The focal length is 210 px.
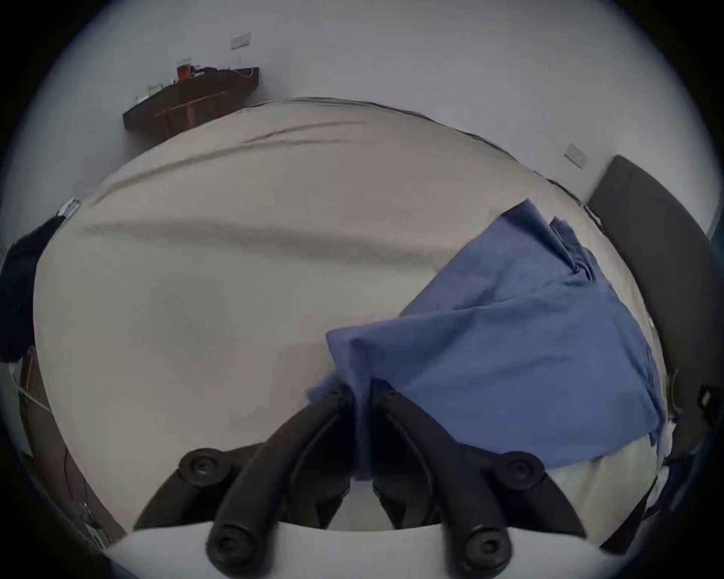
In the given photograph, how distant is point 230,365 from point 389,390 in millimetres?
91

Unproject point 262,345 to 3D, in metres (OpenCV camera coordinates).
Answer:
(-0.060, 0.033, 0.117)

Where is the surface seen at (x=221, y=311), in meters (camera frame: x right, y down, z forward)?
(-0.094, 0.014, 0.123)

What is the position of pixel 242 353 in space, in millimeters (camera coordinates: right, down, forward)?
(-71, 37, 111)

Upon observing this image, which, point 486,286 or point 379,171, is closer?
point 486,286

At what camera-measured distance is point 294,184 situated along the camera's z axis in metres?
0.225

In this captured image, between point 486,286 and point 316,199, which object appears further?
point 316,199

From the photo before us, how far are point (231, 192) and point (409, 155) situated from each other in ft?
1.063

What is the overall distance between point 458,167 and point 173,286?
1.649 ft

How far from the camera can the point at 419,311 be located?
0.487 ft

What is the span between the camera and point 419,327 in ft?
0.415

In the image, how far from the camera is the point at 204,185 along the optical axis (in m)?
0.208

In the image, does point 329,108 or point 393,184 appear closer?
point 393,184

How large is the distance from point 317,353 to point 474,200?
31.6 cm

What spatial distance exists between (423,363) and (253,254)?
148 mm

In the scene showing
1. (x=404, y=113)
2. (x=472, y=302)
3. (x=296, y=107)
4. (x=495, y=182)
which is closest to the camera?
(x=472, y=302)

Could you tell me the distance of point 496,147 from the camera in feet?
2.831

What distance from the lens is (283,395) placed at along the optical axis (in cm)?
10.3

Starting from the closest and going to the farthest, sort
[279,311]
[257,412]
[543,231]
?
[257,412] → [279,311] → [543,231]

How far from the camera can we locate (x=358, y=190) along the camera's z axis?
0.773ft

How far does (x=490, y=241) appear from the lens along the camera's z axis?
21.4 centimetres

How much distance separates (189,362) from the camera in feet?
0.325

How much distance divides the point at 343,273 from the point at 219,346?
0.100 meters
